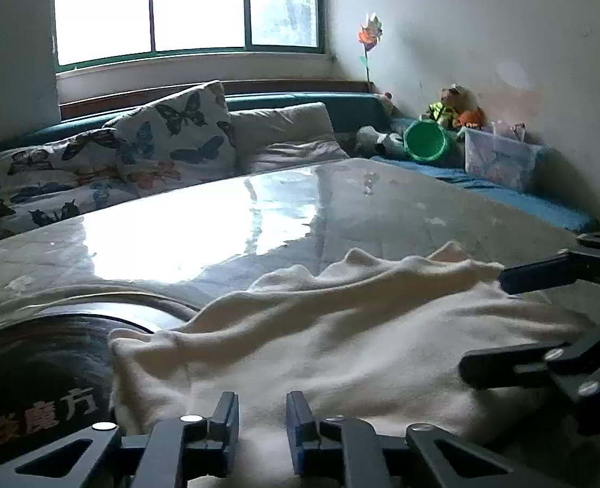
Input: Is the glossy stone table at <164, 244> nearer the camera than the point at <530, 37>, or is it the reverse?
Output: glossy stone table at <164, 244>
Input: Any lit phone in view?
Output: no
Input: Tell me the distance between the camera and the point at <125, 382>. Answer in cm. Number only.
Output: 17.9
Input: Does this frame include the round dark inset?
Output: yes
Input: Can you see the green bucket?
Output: yes
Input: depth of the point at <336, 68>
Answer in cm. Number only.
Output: 297.1
